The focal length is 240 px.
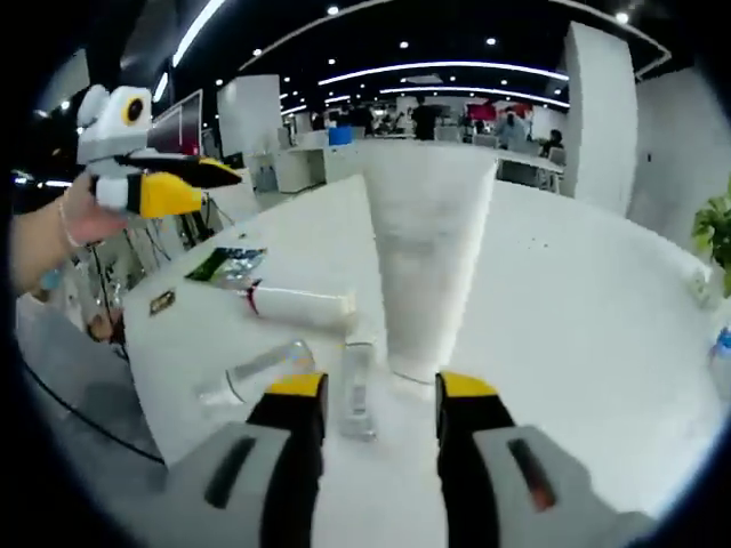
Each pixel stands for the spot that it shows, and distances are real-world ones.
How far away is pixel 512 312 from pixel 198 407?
36.8 cm

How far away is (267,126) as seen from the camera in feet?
12.158

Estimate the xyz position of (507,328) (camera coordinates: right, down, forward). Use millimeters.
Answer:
(147, 68, 237)

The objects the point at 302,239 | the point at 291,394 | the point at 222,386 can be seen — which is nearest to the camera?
the point at 291,394

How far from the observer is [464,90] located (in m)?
3.960

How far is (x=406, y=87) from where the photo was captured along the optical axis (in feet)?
14.041

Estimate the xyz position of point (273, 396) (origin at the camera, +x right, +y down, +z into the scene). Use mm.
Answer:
(-42, 52, 80)

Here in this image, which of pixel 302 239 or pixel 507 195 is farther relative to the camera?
pixel 507 195

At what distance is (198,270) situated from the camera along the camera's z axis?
371 mm

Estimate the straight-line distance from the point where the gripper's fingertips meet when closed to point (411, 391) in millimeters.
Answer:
82

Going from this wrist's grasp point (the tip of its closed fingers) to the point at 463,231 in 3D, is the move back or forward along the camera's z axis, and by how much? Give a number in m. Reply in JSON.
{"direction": "back", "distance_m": 0.030}

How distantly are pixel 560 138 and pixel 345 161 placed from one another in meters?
3.465

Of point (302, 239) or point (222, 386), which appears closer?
point (222, 386)

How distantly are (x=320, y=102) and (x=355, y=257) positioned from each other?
613.7cm

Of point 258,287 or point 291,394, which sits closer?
point 291,394

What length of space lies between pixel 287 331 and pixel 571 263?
47.7 centimetres

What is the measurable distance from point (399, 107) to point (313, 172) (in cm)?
273.7

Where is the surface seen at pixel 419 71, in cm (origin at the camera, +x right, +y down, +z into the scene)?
(94.1, -443.6, 396.8)

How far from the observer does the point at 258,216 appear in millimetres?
602

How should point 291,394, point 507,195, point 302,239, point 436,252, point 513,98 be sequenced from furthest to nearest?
point 513,98
point 507,195
point 302,239
point 436,252
point 291,394

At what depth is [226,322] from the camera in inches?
10.31

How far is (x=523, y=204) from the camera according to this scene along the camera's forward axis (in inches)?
23.51

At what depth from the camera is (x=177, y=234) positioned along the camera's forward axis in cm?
137.7

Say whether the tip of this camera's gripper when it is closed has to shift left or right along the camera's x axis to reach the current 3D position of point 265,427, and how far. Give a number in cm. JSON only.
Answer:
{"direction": "left", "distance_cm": 4.8}

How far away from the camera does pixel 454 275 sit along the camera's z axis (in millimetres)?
110

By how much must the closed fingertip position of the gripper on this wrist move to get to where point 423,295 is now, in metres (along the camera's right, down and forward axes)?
(0.011, -0.042, -0.010)

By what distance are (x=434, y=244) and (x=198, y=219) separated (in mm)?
914
